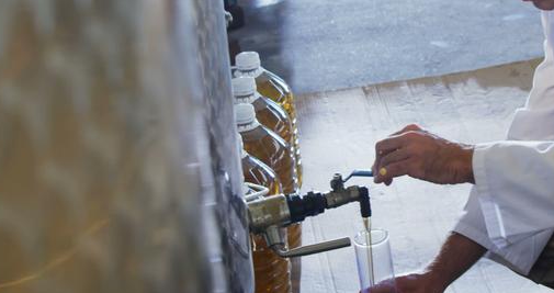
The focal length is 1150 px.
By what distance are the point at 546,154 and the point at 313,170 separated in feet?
3.50

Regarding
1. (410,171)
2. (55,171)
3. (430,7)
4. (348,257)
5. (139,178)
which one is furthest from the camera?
(430,7)

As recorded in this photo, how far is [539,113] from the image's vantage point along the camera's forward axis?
2.39 m

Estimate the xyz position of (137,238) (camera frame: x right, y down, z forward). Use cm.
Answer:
(-6, 4, 53)

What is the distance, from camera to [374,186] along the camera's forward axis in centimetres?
293

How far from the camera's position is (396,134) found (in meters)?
2.09

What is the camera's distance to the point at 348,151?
313 centimetres

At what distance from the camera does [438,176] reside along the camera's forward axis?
6.85 feet

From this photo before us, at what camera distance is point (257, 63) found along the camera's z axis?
248cm

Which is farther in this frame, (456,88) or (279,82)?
(456,88)

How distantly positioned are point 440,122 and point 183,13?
8.50 feet

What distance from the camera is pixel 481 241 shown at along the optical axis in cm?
222

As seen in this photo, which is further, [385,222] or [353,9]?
[353,9]

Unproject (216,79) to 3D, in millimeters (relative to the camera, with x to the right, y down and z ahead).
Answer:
(-52, -59, 1011)

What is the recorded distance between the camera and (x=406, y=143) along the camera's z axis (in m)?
2.04

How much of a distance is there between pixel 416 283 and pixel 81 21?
175cm

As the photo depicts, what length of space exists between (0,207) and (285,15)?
4.47 m

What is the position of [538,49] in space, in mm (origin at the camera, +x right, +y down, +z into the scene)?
(955, -353, 4133)

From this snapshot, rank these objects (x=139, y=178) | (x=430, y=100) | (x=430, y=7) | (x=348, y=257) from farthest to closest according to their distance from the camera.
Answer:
(x=430, y=7), (x=430, y=100), (x=348, y=257), (x=139, y=178)

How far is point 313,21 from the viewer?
4740 millimetres

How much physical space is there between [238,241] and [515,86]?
2.42 meters

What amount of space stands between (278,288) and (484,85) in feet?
4.42

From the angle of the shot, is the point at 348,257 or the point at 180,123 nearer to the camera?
the point at 180,123
